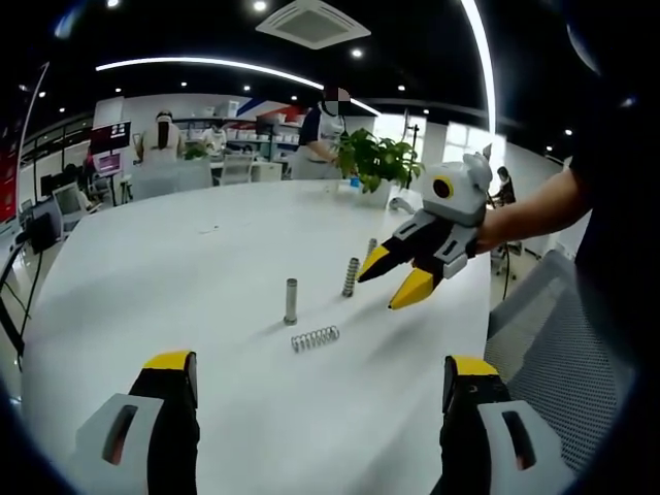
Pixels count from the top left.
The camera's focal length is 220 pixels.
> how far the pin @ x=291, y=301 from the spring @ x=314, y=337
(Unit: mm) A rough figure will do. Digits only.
47
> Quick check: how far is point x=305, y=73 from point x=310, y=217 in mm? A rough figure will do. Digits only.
4878
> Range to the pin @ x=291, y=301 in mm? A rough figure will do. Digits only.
234
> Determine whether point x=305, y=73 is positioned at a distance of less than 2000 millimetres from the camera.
no
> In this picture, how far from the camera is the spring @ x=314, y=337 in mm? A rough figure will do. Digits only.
229
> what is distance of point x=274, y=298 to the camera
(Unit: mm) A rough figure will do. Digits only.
284
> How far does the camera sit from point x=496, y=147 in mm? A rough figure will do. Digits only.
3302
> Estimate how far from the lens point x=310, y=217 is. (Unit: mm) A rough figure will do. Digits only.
646
